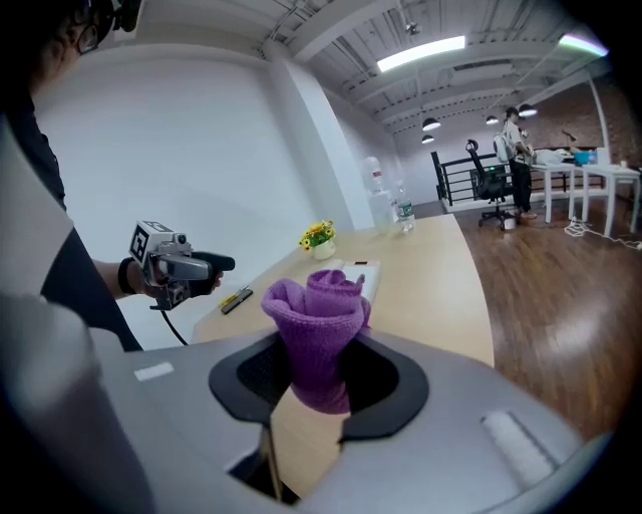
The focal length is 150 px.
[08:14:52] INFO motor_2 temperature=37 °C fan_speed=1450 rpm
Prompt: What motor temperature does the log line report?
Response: The log line reports a motor temperature of 37 °C.

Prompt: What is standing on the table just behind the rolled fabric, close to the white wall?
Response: It is a small white pot with yellow flowers.

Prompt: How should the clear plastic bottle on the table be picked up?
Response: Grip it gently around the middle and keep it upright so it isn't crushed or tipped over.

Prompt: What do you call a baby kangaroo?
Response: A joey

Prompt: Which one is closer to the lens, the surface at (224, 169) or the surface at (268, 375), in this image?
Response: The surface at (268, 375)

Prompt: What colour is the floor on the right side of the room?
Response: Brown

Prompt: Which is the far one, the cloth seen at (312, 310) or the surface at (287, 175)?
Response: The surface at (287, 175)

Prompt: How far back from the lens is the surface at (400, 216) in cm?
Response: 66.7 centimetres

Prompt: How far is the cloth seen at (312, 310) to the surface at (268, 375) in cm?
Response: 4.5 centimetres

